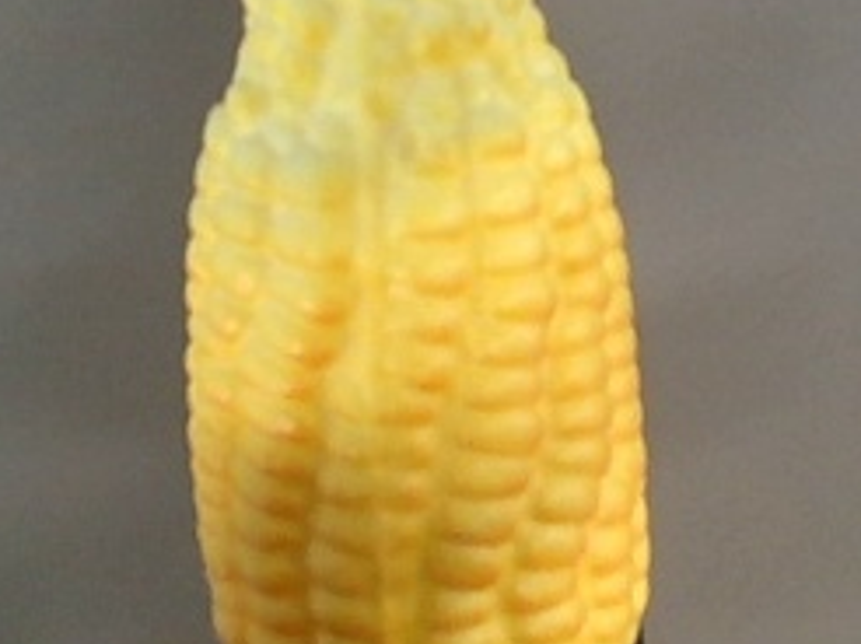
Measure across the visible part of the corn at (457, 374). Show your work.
Real size ≈ 4.1 cm
Endpoints: (191, 386), (635, 367)
Size in pixels = √((635 − 191)² + (386 − 367)²) = 444 px
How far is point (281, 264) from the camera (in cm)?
11.4
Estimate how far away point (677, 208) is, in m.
0.221
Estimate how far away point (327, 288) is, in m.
0.113
